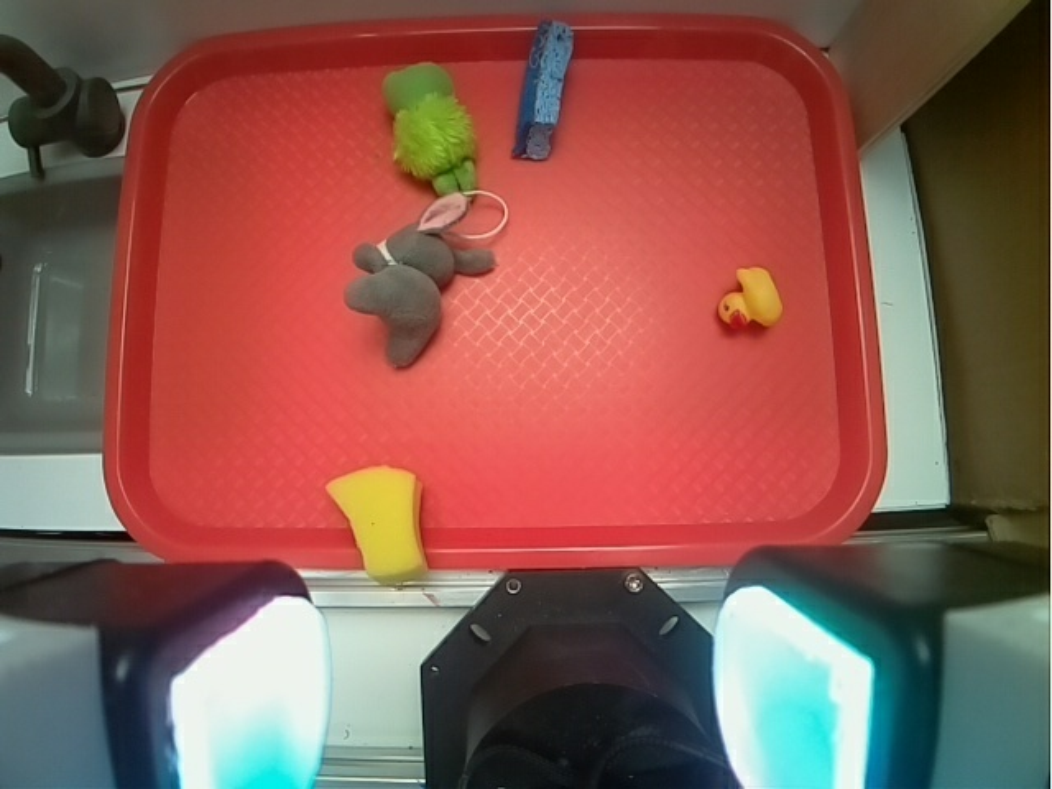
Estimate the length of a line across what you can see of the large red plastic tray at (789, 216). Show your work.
True span ≈ 41.6 cm
Edge pixels: (114, 302), (870, 287)
Span in the image = √((870 - 114)² + (302 - 287)²) = 756 px
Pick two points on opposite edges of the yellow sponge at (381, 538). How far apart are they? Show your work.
True span ≈ 5.6 cm
Edge pixels: (370, 467), (388, 582)
Span in the image = √((388 - 370)² + (582 - 467)²) = 116 px
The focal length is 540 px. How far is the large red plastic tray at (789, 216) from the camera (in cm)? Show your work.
Distance = focal length · true span / span in the image = 540 · 41.6 / 756 = 29.7 cm
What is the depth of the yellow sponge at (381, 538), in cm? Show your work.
Distance = focal length · true span / span in the image = 540 · 5.6 / 116 = 26.1 cm
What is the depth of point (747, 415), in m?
0.29
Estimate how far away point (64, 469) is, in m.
0.30
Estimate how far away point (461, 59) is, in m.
0.31
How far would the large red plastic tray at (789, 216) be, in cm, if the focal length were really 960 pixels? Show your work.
Distance = focal length · true span / span in the image = 960 · 41.6 / 756 = 52.8 cm
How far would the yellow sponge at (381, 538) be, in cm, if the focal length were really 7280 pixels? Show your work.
Distance = focal length · true span / span in the image = 7280 · 5.6 / 116 = 351.4 cm
